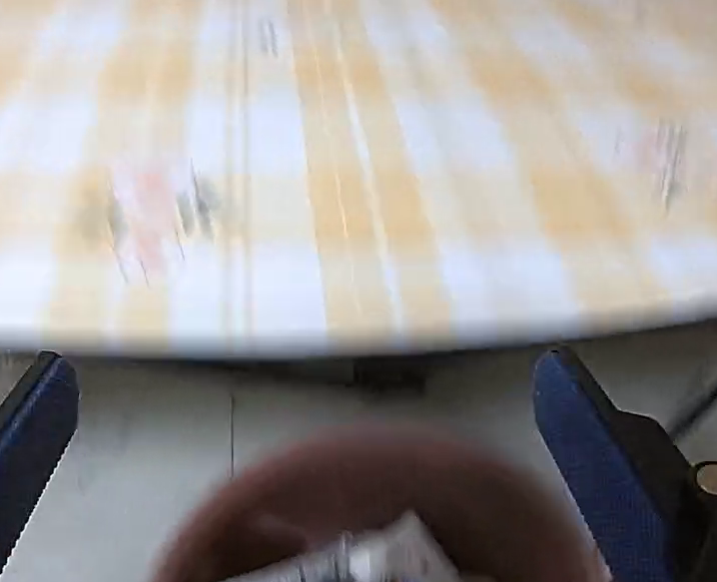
[request] Who's closer to the camera, the spot at pixel (91, 208) or the spot at pixel (393, 124)?
(A) the spot at pixel (91, 208)
(B) the spot at pixel (393, 124)
[reply] A
[request] Who's closer to the camera, the spot at pixel (279, 169) or the spot at pixel (587, 53)?
(A) the spot at pixel (587, 53)
(B) the spot at pixel (279, 169)
[reply] B
[request] Who's closer to the camera, the spot at pixel (288, 247) or the spot at pixel (588, 445)?
(A) the spot at pixel (588, 445)
(B) the spot at pixel (288, 247)
[reply] A
[request] what depth is the spot at pixel (506, 42) at
(A) 56 cm
(B) 37 cm
[reply] B
[request] What distance separates the spot at pixel (288, 247) from the spot at pixel (393, 124)?
(A) 4 cm
(B) 10 cm
(C) 6 cm
[reply] B
